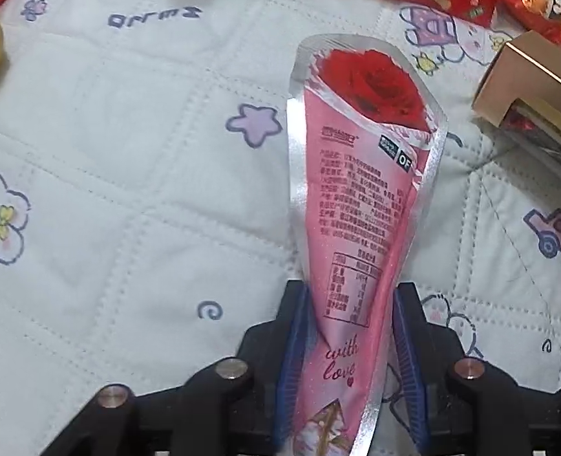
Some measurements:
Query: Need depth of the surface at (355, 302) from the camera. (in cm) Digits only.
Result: 11.2
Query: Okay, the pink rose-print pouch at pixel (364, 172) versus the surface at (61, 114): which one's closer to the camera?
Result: pink rose-print pouch at pixel (364, 172)
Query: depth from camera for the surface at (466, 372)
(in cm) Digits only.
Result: 7.3
